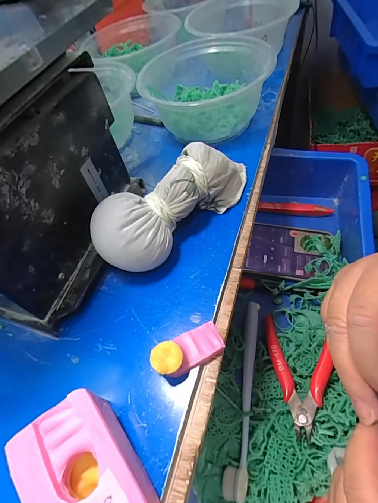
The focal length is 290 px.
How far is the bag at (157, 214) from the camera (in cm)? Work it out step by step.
Edge pixels: (99, 256), (241, 163)
True size ≈ 13.8 cm
Apparent size = √((241 - 99)² + (256 - 163)²) = 170 px
Depth = focal length · true size / apparent size = 290 · 13.8 / 170 = 23.5 cm
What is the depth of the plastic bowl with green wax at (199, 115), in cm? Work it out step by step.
Edge pixels: (136, 77), (268, 77)
True size ≈ 14.3 cm
Apparent size = 268 - 136 = 132 px
Depth = focal length · true size / apparent size = 290 · 14.3 / 132 = 31.4 cm
